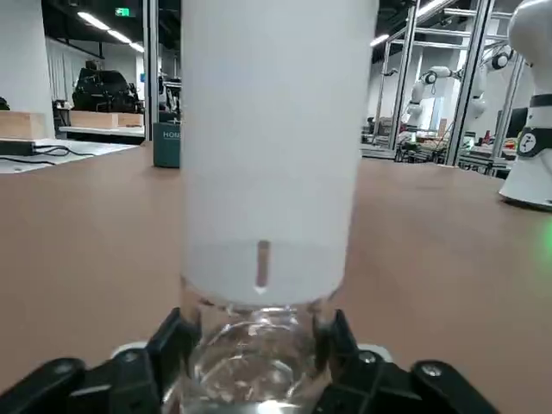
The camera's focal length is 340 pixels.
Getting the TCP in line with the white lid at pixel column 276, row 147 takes 1 centimetre right and 8 centimetres up.
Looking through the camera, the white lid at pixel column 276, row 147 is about 10 centimetres away.
